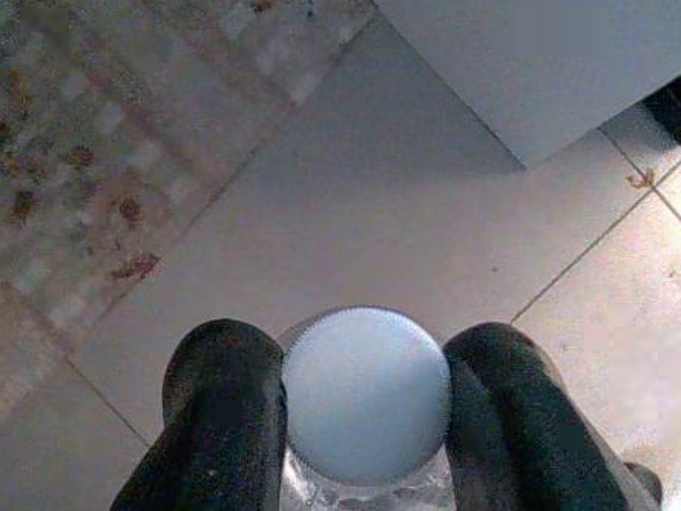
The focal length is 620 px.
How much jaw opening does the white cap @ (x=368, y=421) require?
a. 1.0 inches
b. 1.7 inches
a
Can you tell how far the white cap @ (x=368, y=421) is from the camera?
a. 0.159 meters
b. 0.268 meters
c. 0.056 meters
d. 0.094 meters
d
